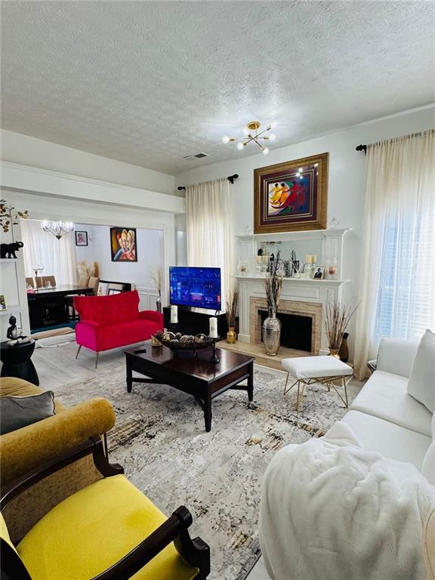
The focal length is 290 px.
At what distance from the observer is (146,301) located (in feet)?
22.0

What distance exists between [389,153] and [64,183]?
12.9 ft

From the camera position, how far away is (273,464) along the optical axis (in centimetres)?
101

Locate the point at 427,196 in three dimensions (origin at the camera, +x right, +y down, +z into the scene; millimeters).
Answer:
(2197, -978, 3021)

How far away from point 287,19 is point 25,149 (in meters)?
3.37

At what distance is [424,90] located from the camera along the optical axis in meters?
2.70

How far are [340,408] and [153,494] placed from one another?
6.22 feet

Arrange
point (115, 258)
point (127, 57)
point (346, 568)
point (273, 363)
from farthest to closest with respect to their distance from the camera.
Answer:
1. point (115, 258)
2. point (273, 363)
3. point (127, 57)
4. point (346, 568)

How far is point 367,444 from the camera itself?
1611mm

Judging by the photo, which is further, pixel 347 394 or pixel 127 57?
pixel 347 394

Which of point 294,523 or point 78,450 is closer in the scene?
point 294,523

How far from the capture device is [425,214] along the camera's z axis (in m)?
3.04

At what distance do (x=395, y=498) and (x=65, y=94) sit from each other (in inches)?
140

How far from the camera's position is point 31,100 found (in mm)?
2764

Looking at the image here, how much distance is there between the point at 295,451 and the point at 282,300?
328 centimetres

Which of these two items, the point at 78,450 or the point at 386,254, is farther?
the point at 386,254

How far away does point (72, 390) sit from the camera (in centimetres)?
326

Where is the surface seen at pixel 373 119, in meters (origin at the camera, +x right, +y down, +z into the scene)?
(1.80, -1.97, 3.33)

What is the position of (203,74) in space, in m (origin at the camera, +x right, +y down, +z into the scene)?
(-0.12, -1.78, 2.38)

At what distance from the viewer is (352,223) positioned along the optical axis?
364 centimetres

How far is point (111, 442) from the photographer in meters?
2.31

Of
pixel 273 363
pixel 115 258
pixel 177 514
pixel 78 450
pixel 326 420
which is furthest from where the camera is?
pixel 115 258

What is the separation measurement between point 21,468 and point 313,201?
12.9ft
